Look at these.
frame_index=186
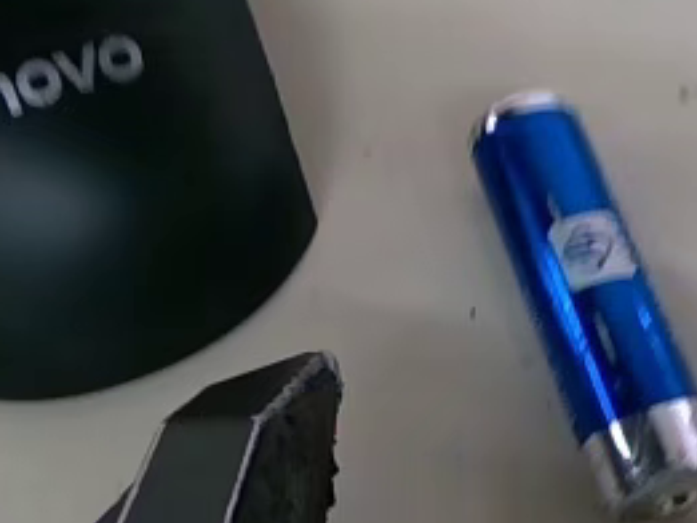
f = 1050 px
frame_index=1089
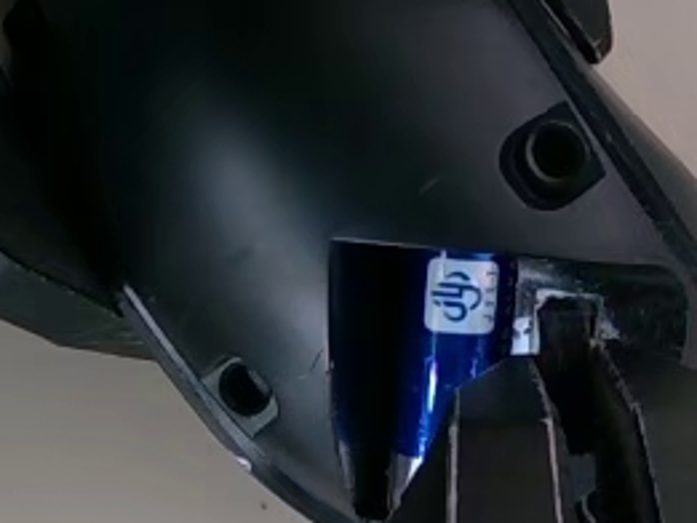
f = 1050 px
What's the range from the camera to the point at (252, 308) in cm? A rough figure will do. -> 11 cm
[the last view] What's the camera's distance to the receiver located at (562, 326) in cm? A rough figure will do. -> 10 cm
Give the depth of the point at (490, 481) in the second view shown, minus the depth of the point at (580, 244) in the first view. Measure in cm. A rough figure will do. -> -4 cm
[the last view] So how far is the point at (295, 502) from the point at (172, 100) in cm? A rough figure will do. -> 5 cm
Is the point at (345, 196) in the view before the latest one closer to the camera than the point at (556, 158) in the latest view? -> no
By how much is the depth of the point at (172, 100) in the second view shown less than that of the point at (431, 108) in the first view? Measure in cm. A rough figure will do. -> 2 cm
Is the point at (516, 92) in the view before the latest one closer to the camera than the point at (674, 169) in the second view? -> no
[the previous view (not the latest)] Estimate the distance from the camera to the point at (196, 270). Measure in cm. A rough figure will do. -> 12 cm
